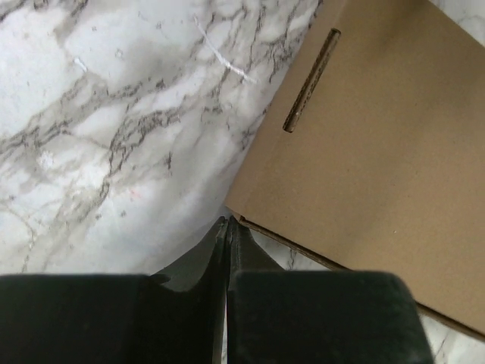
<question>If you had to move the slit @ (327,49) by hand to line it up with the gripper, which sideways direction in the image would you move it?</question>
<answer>left</answer>
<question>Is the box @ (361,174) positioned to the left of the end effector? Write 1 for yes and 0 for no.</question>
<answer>0</answer>
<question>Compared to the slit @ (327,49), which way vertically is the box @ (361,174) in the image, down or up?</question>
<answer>down</answer>
